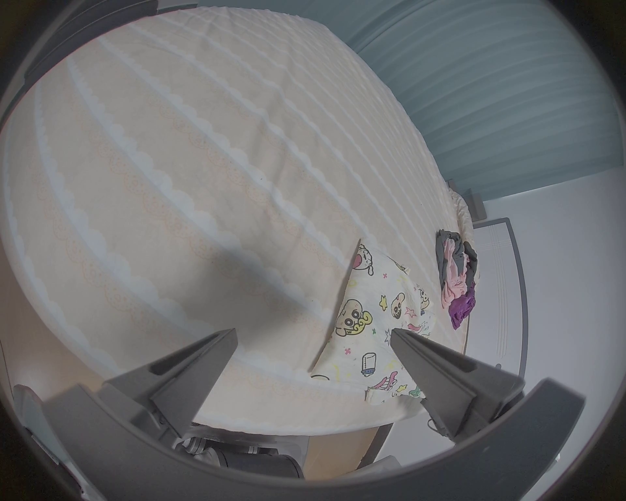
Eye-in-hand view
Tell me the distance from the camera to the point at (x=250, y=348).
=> 0.140 m
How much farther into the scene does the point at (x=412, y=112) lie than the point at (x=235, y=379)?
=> 0.800 m
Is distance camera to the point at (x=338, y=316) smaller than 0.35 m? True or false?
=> true
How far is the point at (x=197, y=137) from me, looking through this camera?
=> 0.135 m
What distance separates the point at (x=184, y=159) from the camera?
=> 0.127 m
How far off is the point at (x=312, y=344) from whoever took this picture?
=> 0.179 m
